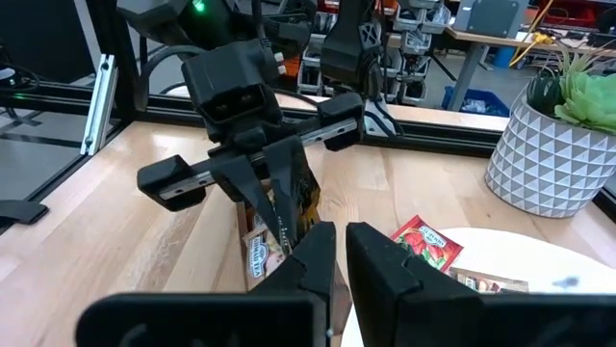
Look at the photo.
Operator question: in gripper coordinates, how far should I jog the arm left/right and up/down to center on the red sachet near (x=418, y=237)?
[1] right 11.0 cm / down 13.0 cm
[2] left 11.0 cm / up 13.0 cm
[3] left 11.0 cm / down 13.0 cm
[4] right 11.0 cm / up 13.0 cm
1
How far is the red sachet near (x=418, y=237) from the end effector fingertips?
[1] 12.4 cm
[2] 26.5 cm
2
